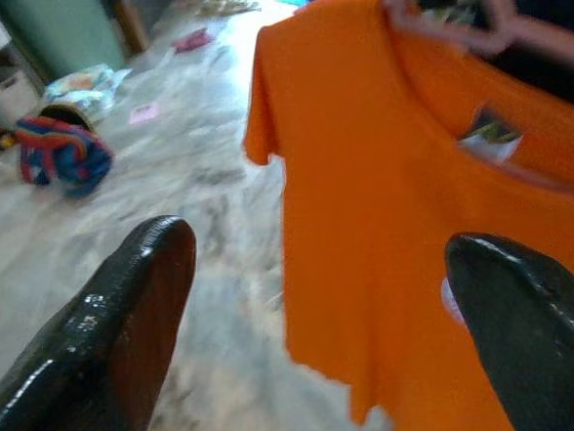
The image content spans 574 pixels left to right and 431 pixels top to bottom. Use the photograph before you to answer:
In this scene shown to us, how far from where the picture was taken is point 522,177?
227mm

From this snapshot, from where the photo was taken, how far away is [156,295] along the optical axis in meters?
0.076

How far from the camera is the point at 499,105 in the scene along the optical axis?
21.9 cm

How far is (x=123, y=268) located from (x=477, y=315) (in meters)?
0.077

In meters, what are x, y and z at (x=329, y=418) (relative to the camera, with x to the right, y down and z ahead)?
(0.089, 0.422, 0.811)

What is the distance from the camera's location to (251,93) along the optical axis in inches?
14.82

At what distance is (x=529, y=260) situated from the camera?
0.246ft

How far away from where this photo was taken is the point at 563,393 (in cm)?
6.2

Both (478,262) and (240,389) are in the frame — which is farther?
(240,389)

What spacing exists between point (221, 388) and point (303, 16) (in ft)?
2.659

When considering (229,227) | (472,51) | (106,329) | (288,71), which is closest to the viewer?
(106,329)

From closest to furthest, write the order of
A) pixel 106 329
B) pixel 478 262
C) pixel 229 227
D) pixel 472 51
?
1. pixel 106 329
2. pixel 478 262
3. pixel 472 51
4. pixel 229 227

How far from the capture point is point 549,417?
66 millimetres

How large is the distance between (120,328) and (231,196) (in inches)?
48.01

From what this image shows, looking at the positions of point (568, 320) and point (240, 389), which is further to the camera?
point (240, 389)

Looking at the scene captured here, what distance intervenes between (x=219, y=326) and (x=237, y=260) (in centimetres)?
19.6

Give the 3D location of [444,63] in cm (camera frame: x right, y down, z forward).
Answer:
(9.5, -9.2, 23.3)

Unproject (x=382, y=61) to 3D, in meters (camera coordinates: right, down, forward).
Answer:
(0.063, -0.102, 0.258)

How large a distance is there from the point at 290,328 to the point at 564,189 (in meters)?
0.448

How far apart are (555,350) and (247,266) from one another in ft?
3.374

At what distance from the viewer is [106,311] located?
6.4 centimetres

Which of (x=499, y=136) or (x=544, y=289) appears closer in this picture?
(x=544, y=289)

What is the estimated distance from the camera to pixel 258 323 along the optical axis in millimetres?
959
